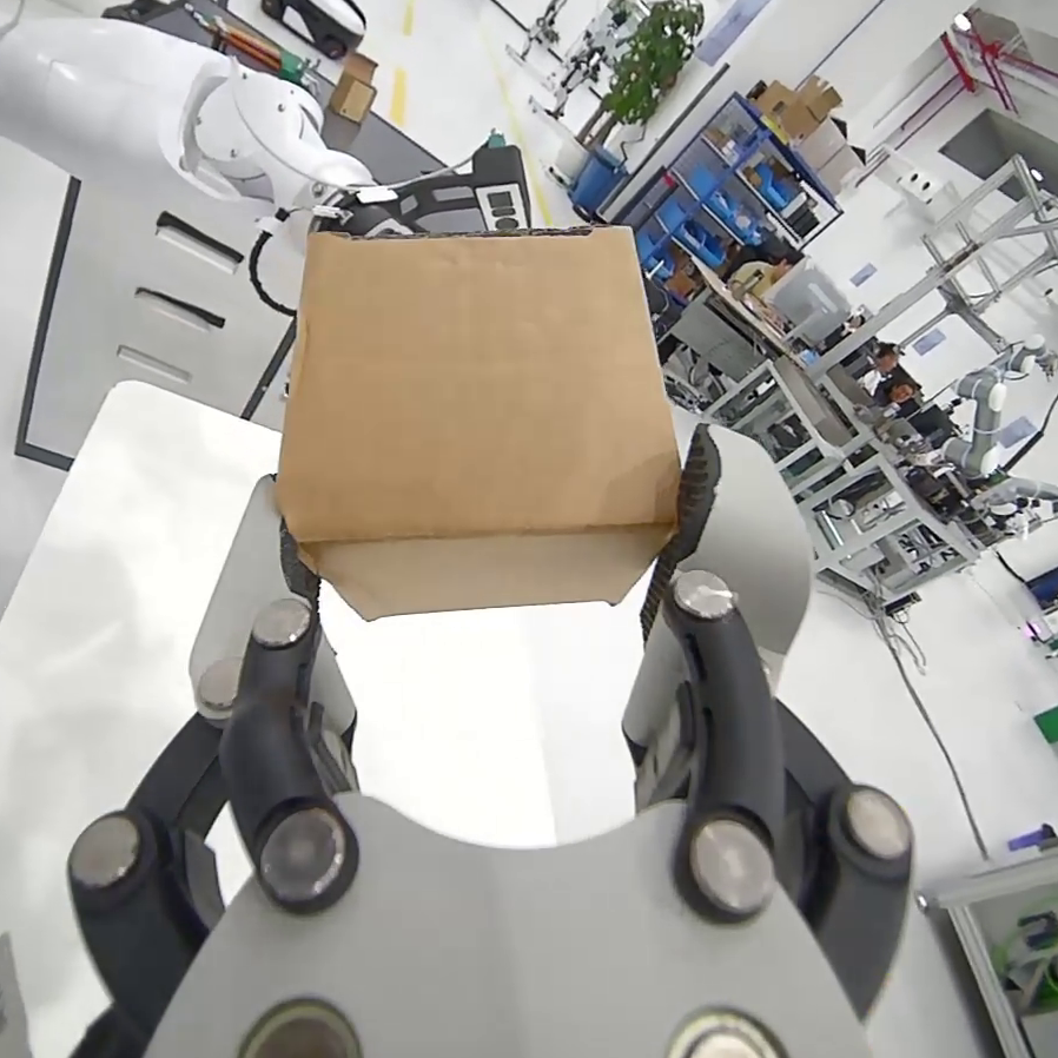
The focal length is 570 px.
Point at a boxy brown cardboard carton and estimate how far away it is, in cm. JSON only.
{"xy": [476, 444], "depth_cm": 11.7}
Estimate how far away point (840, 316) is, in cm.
443.7
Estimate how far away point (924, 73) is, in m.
5.810
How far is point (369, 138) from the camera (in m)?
1.014
